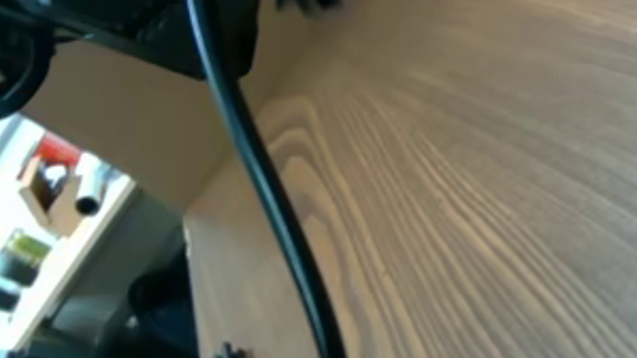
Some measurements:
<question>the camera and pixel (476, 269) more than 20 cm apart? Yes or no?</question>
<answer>yes</answer>
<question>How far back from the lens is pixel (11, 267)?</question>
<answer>211.2 cm</answer>
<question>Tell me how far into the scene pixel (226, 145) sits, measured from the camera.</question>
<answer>91.7 cm</answer>
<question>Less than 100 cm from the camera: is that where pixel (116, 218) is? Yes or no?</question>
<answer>no</answer>
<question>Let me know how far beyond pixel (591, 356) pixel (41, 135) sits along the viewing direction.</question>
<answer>187.5 cm</answer>
